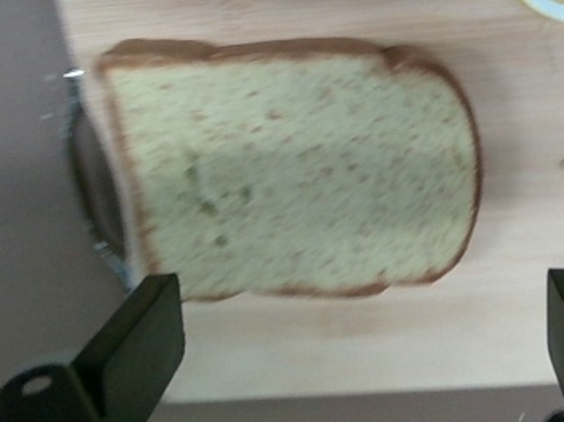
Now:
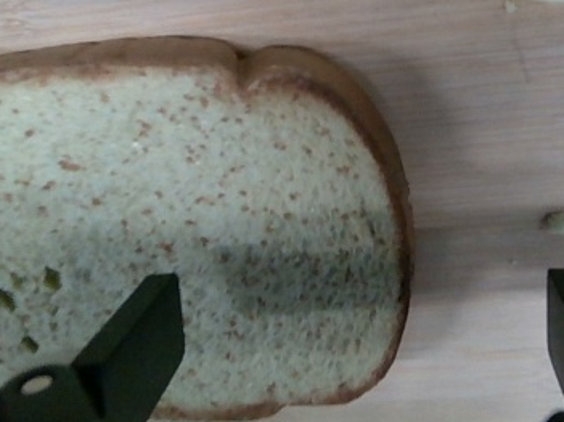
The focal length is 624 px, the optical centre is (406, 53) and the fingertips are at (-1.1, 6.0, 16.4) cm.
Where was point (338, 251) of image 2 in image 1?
[436, 174]
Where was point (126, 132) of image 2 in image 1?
[313, 95]
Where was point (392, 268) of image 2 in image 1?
[469, 186]
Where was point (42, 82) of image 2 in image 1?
[266, 62]
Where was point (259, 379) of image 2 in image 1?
[375, 265]
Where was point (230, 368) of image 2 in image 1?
[357, 257]
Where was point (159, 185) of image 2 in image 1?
[329, 129]
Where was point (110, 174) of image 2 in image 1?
[298, 122]
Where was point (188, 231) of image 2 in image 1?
[342, 161]
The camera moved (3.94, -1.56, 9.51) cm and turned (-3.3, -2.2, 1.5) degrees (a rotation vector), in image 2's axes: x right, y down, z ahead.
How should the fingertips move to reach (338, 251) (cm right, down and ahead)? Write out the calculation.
In image 1: (436, 174)
Lens distortion: small
Corrected for the turn = (436, 174) rotated by (3.3, 2.2, -1.5) degrees = (462, 136)
Shift in x = 462 - 338 = 124 px
Pixels from centre = 462 - 406 = 56 px
Depth = (focal length * move right - pixels from centre * move ahead) / shift = (624 * 3.94 - 56 * 9.51) / 124 = (2458.56 - 532.56) / 124 = 1926 / 124 = 15.5 cm
Right of the camera = (x - centre x) * depth / focal length = (338 - 406) * 15.5 / 624 = -1.7 cm
Down from the camera = (y - centre y) * depth / focal length = (251 - 53) * 15.5 / 624 = 4.9 cm
Offset = (right, down, depth) - fingertips = (-1.7, 4.9, 15.5) - (-1.1, 6.0, 16.4) = (-0.6, -1.1, -0.9) cm
Would closing now pinch that exact spot? maybe
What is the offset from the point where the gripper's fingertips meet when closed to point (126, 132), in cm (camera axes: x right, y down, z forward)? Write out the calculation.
In image 1: (313, 95)
Lens distortion: small
Corrected for the turn = (313, 95) rotated by (3.3, 2.2, -1.5) degrees = (338, 61)
Shift in x = 338 - 126 = 212 px
Pixels from centre = 338 - 406 = -68 px
Depth = (focal length * move right - pixels from centre * move ahead) / shift = (624 * 3.94 - (-68) * 9.51) / 212 = (2458.56 - (-646.68)) / 212 = 3105.24 / 212 = 14.6 cm
Right of the camera = (x - centre x) * depth / focal length = (126 - 406) * 14.6 / 624 = -6.6 cm
Down from the camera = (y - centre y) * depth / focal length = (132 - 53) * 14.6 / 624 = 1.8 cm
Offset = (right, down, depth) - fingertips = (-6.6, 1.8, 14.6) - (-1.1, 6.0, 16.4) = (-5.5, -4.2, -1.8) cm
Would closing now pinch that exact spot? no
